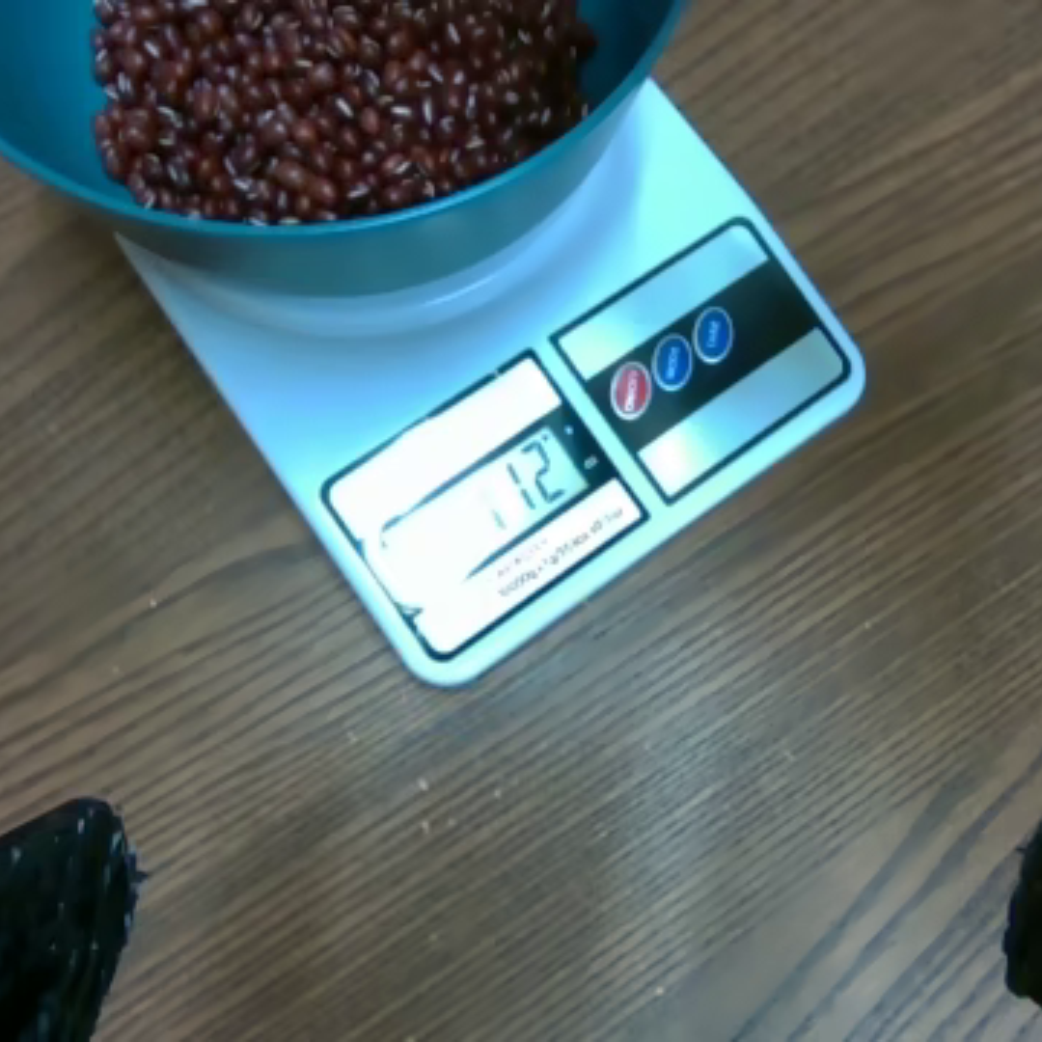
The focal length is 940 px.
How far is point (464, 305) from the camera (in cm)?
24.6
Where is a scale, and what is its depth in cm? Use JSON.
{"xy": [513, 415], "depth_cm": 25.0}
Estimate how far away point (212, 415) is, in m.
0.264
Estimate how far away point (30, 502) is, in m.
0.254
